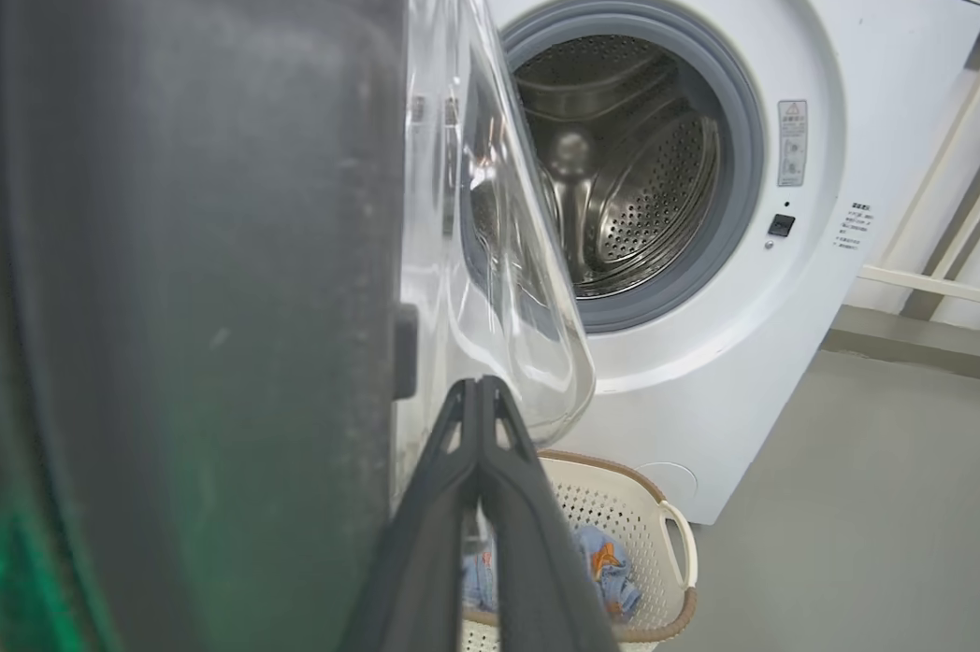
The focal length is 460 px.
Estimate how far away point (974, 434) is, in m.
0.988
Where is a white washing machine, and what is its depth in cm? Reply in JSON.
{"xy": [730, 104], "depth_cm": 41.6}
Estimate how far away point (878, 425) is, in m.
0.980
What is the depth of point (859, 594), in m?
0.602
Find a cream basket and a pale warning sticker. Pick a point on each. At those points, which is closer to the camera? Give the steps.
Cream basket: at (610, 499), depth ≈ 58.8 cm
Pale warning sticker: at (793, 108), depth ≈ 41.5 cm
Compare the depths: 41.5 < 58.8
Answer: pale warning sticker
